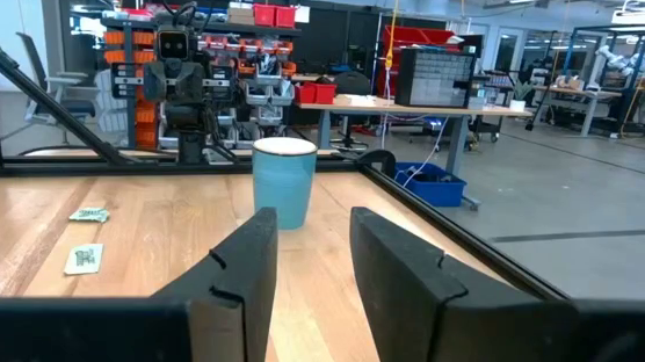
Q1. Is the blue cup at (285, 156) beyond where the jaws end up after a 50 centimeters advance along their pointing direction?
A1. no

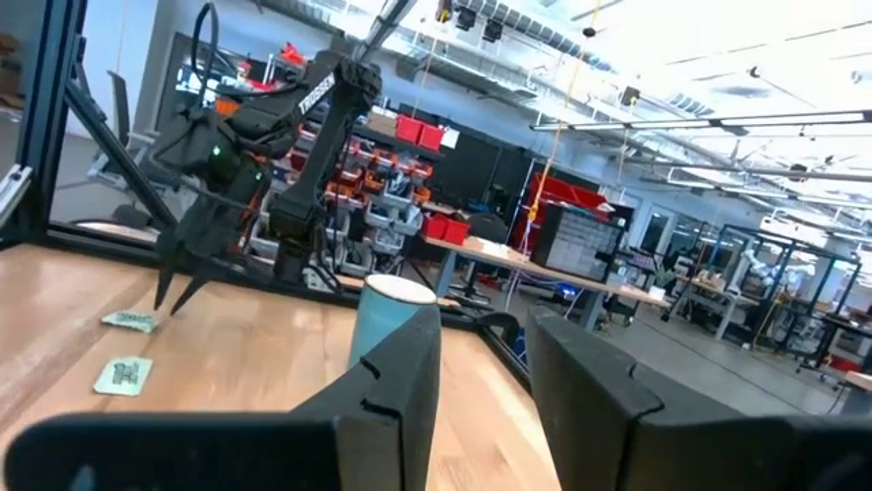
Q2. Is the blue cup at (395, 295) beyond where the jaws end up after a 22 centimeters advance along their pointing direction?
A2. yes

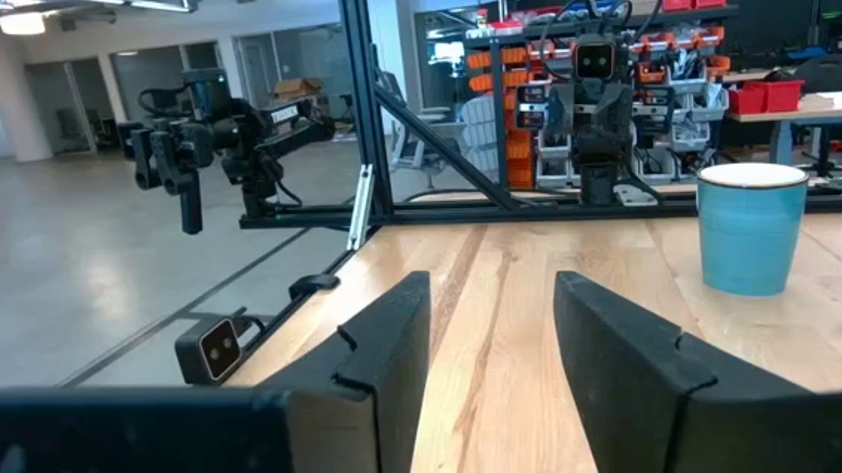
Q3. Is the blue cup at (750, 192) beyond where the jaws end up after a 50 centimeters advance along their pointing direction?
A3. no

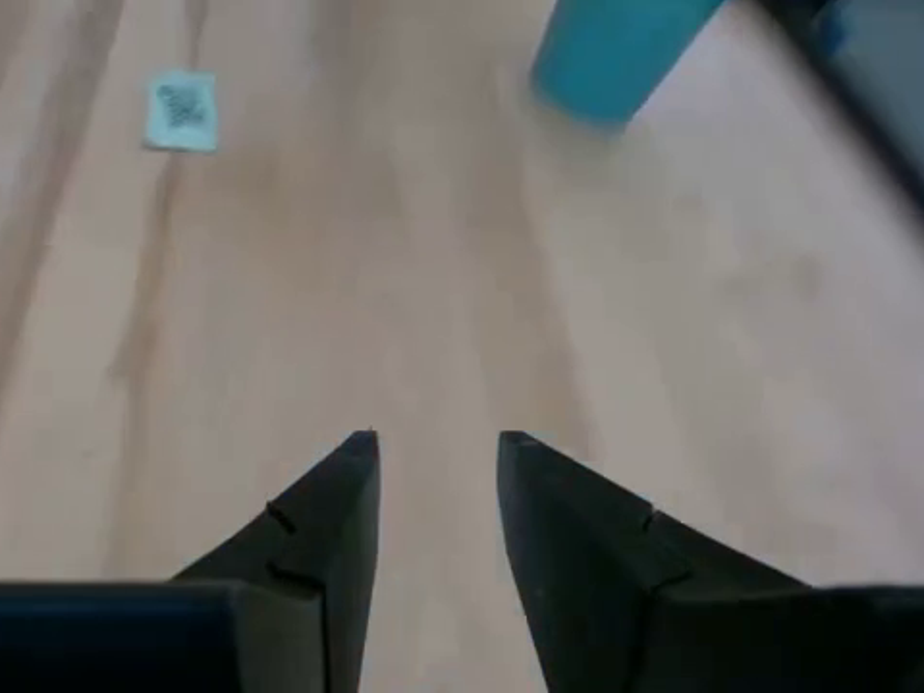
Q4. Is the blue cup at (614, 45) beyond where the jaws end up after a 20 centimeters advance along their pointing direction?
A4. yes

